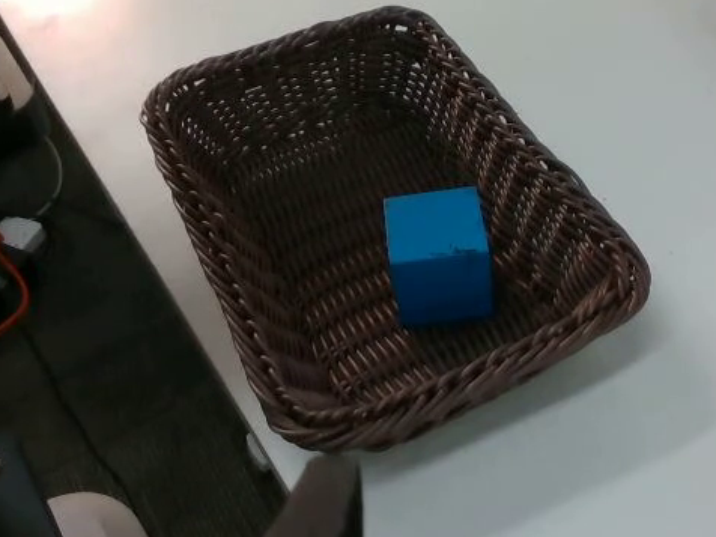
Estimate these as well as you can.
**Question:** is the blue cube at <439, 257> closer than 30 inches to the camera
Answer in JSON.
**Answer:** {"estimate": true}

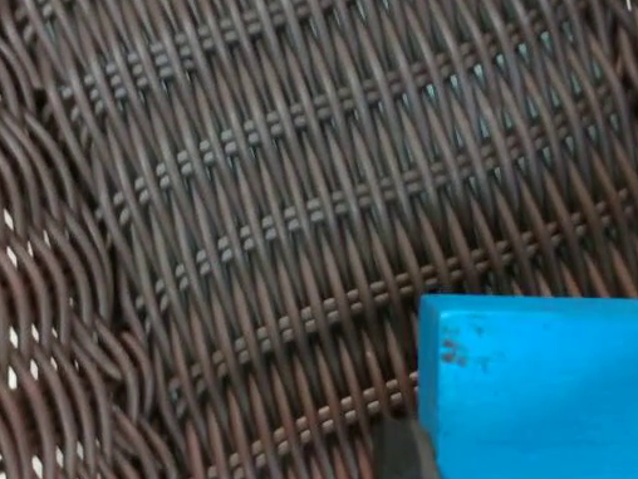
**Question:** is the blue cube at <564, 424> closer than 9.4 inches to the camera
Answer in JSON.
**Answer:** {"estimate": true}

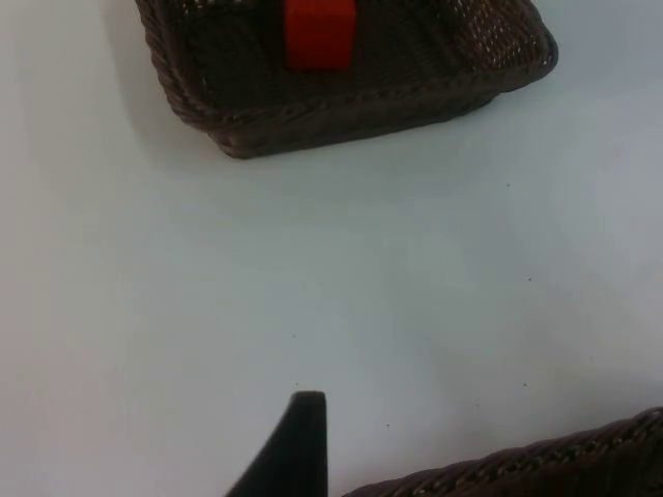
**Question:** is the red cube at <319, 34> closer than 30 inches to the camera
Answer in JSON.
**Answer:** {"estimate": true}

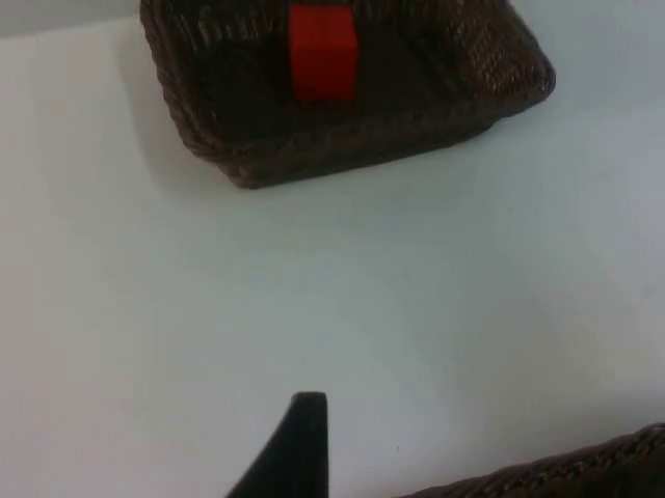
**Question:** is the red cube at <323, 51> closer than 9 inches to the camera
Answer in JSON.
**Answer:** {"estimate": false}

